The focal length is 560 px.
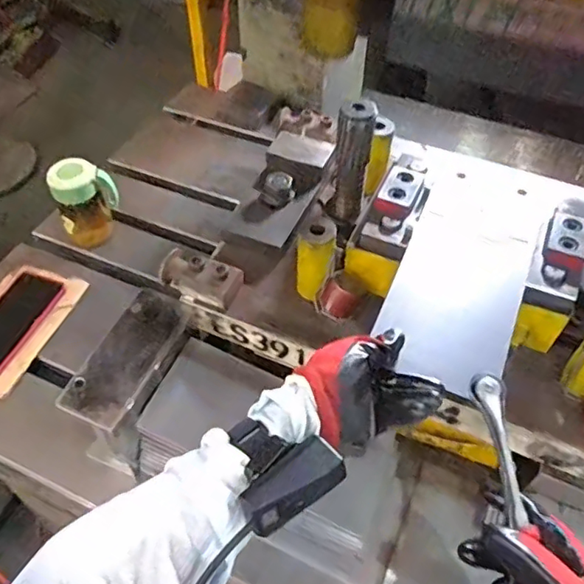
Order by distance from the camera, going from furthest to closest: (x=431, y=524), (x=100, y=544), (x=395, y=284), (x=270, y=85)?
(x=270, y=85)
(x=431, y=524)
(x=395, y=284)
(x=100, y=544)

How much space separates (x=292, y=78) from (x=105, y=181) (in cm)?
46.5

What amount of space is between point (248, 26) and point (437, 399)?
2.774ft

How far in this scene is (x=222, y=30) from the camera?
128.3 cm

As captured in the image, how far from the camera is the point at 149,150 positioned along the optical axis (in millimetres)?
1090

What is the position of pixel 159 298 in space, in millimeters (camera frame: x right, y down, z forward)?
(-156, 7, 661)

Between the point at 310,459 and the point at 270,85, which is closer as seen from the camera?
the point at 310,459

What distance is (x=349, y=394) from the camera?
0.448 metres

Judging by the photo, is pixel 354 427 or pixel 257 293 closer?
pixel 354 427

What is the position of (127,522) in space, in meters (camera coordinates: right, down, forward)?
(-0.104, 0.147, 0.357)

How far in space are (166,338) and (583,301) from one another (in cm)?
45.8

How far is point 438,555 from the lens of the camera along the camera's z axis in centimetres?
60.0

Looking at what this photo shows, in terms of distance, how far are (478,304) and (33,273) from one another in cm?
63.3

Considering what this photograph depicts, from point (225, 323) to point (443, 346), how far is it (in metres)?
0.253

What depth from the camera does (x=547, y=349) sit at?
0.594m

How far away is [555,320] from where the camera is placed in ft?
1.880

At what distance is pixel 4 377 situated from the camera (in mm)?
731

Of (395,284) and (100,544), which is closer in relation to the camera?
(100,544)

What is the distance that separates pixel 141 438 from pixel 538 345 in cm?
44.0

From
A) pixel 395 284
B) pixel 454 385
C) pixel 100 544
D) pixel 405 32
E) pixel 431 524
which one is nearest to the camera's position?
pixel 100 544

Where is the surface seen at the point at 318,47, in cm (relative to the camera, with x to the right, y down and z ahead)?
(2.0, -18.2, 41.9)

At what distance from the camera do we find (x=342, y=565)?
0.579m

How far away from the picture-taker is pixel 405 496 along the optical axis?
63.4cm
